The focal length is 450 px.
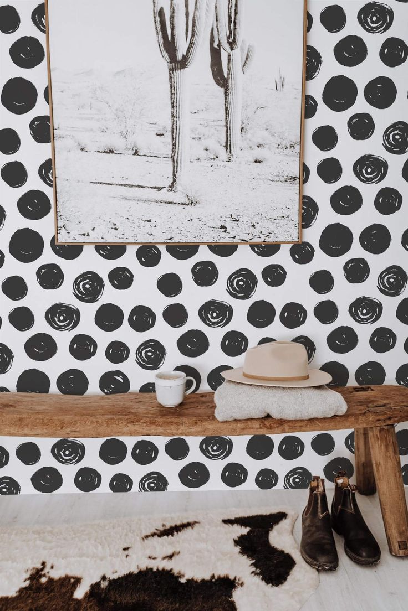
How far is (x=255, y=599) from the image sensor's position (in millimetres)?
1395

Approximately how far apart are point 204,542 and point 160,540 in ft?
0.53

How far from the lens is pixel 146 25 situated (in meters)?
1.78

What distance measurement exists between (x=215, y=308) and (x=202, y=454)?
67cm

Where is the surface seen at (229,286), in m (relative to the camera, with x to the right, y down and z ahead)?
(0.11, -0.08, 1.97)

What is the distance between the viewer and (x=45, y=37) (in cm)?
180

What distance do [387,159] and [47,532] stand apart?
2046mm

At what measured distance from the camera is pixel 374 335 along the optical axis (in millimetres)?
2023

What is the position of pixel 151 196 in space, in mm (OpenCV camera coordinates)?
(-218, -448, 1865)

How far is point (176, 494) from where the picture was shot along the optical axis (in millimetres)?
2031

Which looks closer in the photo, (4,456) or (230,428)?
(230,428)

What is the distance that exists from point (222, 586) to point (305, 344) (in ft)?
3.27

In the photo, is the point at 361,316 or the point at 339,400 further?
the point at 361,316

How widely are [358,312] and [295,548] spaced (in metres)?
0.99

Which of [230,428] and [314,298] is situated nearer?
[230,428]

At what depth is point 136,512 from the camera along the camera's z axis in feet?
6.22

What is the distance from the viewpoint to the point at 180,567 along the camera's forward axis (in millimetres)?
1536

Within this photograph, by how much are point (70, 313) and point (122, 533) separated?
2.97 feet

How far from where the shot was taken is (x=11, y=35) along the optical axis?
180 centimetres

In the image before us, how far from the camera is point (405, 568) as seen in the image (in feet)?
5.08

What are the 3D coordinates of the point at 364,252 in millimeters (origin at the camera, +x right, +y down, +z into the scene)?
(701, -234, 1979)
